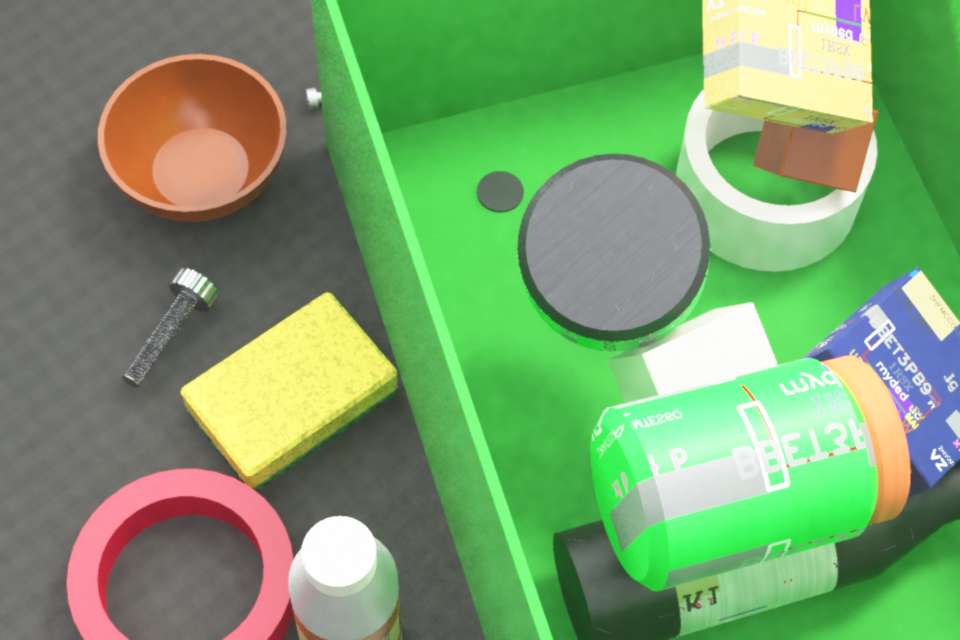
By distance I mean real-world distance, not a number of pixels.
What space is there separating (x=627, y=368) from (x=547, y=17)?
8.29 inches

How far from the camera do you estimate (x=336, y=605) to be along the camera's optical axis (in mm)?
753

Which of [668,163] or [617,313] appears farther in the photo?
[668,163]

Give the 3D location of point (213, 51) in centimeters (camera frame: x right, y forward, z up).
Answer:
(-14.6, 99.9, 14.7)

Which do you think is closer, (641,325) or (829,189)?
(641,325)

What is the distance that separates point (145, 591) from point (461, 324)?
204 millimetres

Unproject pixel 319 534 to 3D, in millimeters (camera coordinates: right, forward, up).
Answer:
(-66, 746, -88)

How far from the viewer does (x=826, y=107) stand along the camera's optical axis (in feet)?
2.754

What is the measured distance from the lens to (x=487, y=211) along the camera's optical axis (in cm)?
95.1

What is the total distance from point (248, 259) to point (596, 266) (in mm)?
222

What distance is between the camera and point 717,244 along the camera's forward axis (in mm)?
929

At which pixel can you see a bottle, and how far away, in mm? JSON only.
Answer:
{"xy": [344, 585], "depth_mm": 736}

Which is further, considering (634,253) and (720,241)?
(720,241)

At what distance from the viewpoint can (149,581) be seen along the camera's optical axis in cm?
85.7

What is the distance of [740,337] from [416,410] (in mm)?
165

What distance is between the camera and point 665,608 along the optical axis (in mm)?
800

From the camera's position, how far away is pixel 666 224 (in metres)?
0.798

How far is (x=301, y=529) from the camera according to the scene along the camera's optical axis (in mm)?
871

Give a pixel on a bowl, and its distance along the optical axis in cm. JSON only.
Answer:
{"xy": [193, 137], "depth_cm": 96.8}
